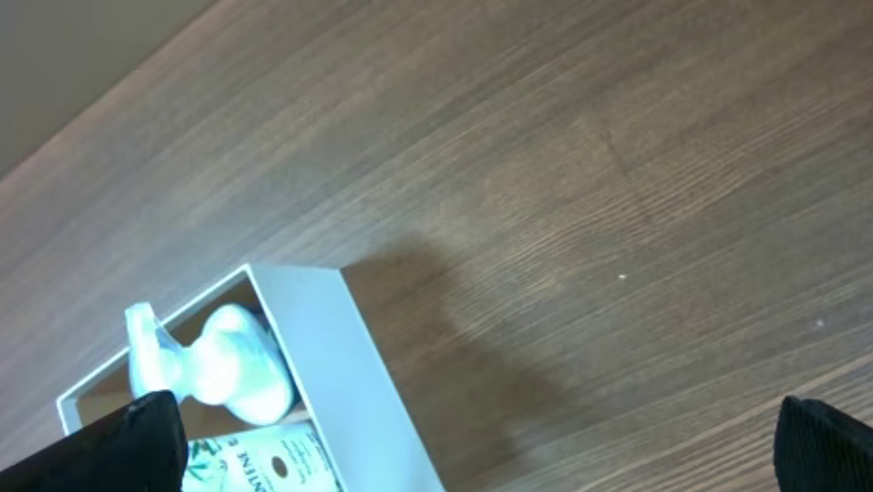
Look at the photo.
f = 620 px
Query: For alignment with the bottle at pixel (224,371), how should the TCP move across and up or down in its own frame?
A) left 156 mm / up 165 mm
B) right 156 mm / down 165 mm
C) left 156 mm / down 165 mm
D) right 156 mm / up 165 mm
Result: C) left 156 mm / down 165 mm
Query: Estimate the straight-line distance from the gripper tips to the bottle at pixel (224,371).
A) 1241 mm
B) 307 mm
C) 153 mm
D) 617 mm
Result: B) 307 mm
